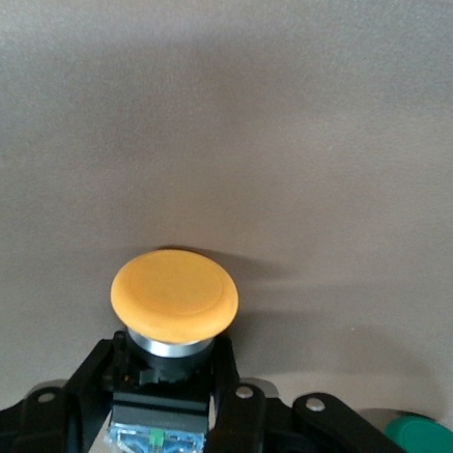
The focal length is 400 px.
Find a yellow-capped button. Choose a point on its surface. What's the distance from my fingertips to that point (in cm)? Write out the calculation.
Where the fingertips would meet: pixel (163, 360), depth ≈ 16.4 cm
Yellow-capped button: pixel (173, 296), depth ≈ 11.8 cm
Ahead = object depth - fingertip depth = 11.8 - 16.4 = -4.6 cm
Right of the fingertips ≈ 0.6 cm
Down from the fingertips ≈ -3.6 cm
Distance = √(ahead² + right² + down²) = √((-4.6)² + 0.6² + (-3.6)²) = 5.9 cm
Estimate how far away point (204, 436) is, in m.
0.131
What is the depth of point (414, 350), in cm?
14.4
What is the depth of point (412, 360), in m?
0.145
